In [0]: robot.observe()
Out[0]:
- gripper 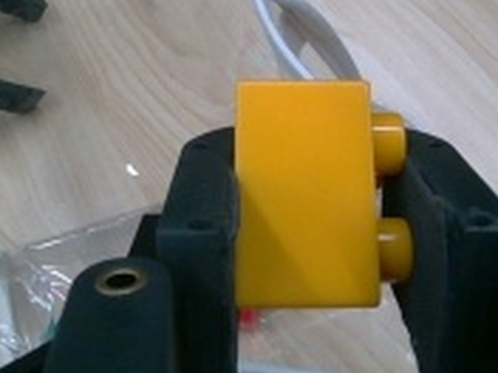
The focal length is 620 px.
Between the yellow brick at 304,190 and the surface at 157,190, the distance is 0.31 metres.
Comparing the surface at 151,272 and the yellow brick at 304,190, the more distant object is the yellow brick at 304,190.
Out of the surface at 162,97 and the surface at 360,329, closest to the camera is the surface at 360,329.
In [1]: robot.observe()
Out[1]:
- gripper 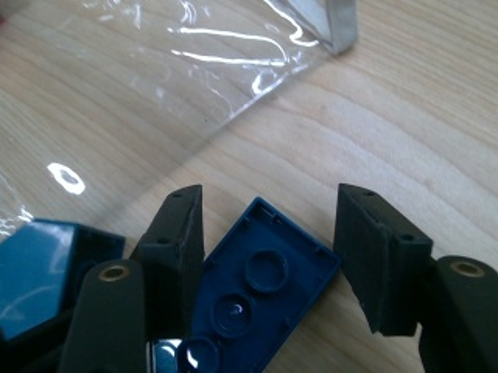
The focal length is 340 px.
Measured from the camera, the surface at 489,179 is 0.11 metres away.
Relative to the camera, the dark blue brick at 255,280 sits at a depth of 0.09 metres.
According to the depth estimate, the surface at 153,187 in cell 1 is 0.12 metres from the camera.
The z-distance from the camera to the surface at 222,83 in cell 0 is 0.42 metres.
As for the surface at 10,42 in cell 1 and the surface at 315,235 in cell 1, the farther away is the surface at 10,42 in cell 1.
